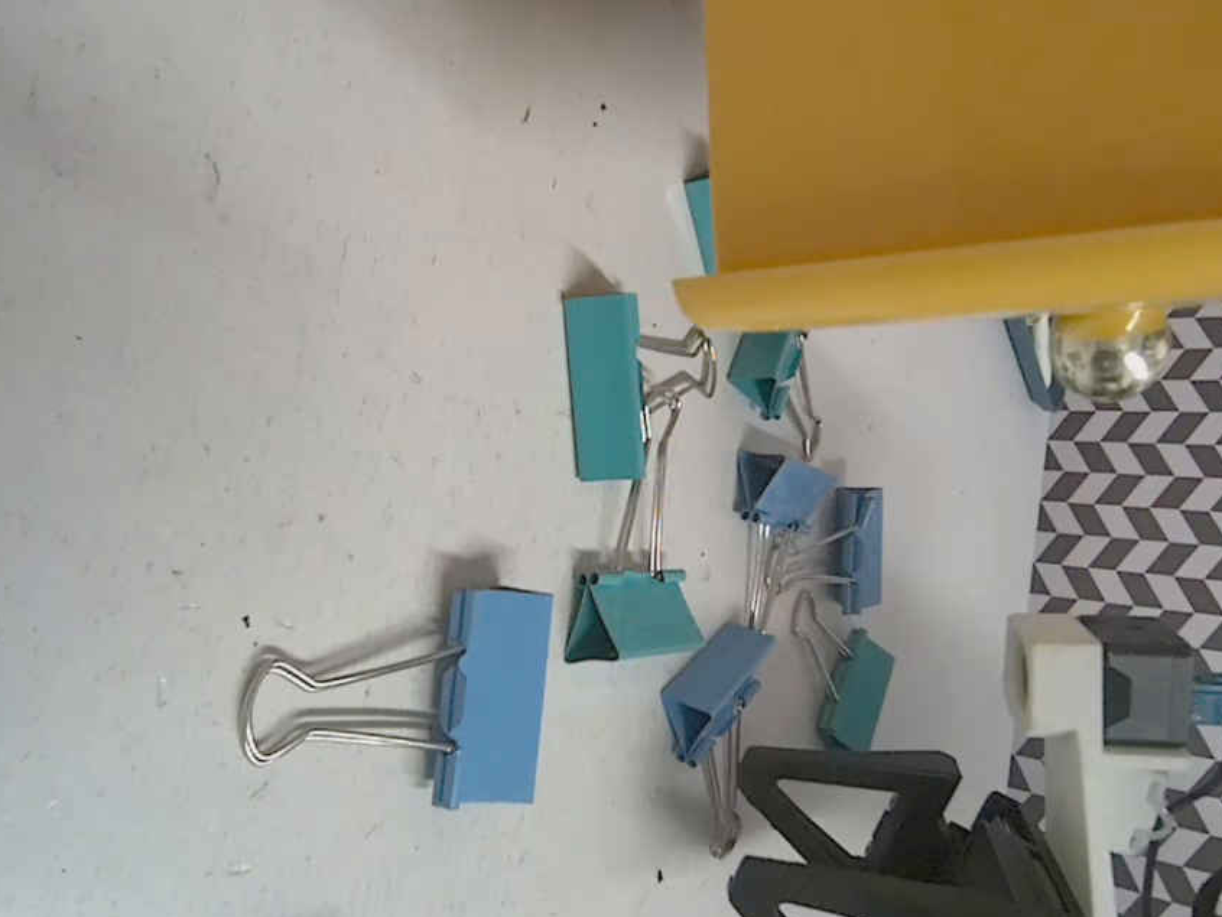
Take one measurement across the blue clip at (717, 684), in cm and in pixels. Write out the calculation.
Real span ~ 5.2 cm
Opposite edges: (673, 735), (763, 632)
Span in pixels = sqrt((763 - 673)**2 + (735 - 632)**2) = 137 px
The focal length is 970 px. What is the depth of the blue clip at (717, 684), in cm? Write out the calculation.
Depth = focal length * real span / span in pixels = 970 * 5.2 / 137 = 36.8 cm
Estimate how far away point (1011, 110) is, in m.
0.121
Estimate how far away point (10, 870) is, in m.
0.170
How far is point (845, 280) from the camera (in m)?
0.131
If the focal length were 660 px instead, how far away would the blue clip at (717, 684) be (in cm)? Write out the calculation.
Depth = focal length * real span / span in pixels = 660 * 5.2 / 137 = 25.1 cm
